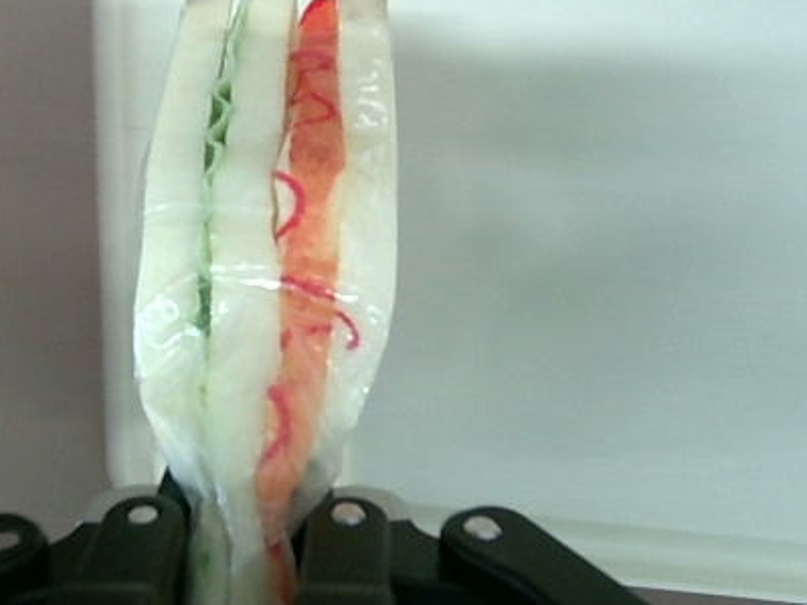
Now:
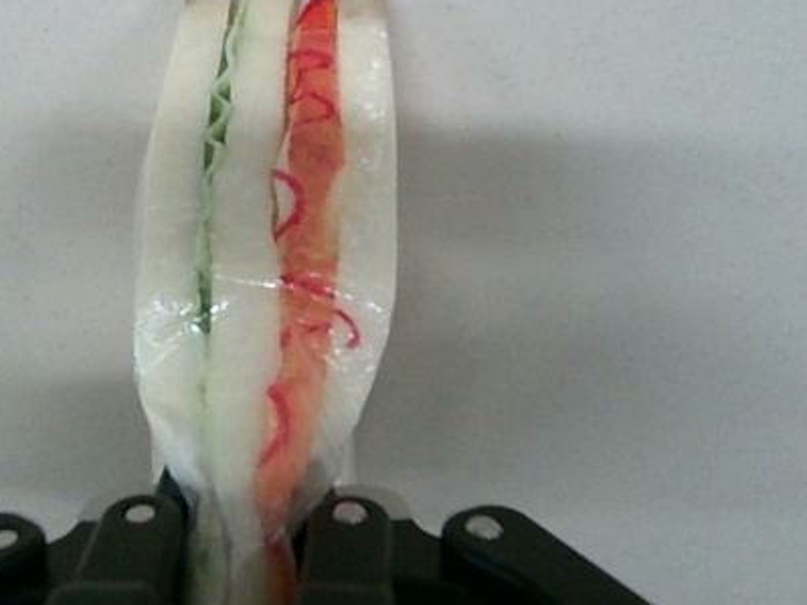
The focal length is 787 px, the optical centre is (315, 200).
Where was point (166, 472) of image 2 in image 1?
on the gripper
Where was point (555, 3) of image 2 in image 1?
out of view
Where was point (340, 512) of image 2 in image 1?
on the gripper
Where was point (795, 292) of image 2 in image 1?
out of view
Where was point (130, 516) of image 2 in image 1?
on the gripper
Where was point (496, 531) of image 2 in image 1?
on the gripper
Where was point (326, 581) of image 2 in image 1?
on the gripper
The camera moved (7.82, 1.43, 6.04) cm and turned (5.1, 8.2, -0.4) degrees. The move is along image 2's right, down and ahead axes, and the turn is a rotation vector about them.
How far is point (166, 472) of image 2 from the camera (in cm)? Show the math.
Same point in image 1: it moves with the camera, so can't triangulate
Depth ≈ 13.1 cm
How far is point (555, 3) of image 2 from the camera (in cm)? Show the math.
Same point in image 1: out of view, so can't triangulate
Depth ≈ 19.9 cm
